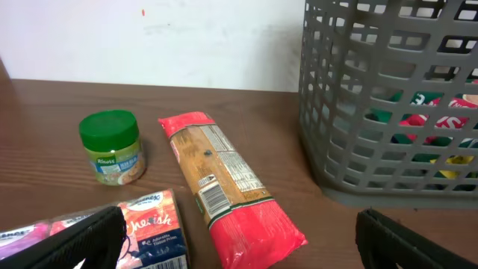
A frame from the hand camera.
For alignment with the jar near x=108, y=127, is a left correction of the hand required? Yes
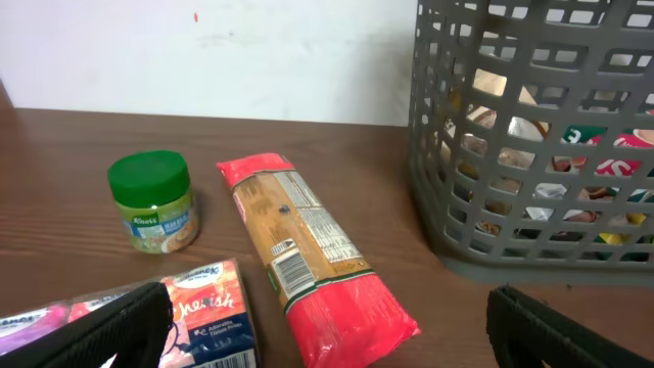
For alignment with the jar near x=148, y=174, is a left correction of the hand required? Yes
